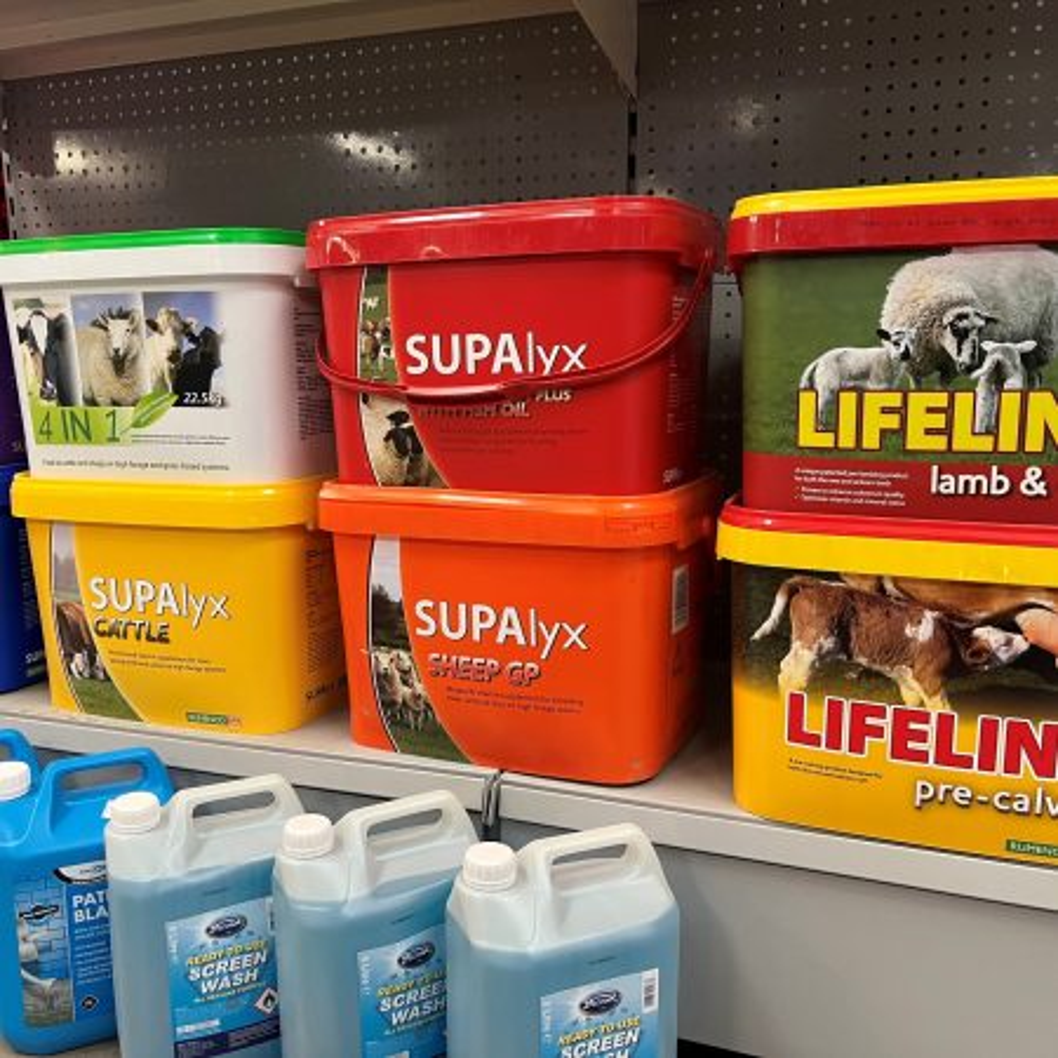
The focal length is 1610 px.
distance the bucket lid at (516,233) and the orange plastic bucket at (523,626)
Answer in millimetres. Roughly 344 millimetres.
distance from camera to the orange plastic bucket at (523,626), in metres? Roughly 1.432 metres.
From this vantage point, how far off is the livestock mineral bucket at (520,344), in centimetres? Roughly 139.5 centimetres.
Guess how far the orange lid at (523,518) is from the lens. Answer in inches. Roughly 55.5 inches.
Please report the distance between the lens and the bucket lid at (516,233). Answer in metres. Roughly 1.376 metres.
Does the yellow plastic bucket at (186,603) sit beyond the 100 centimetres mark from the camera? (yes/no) Yes.
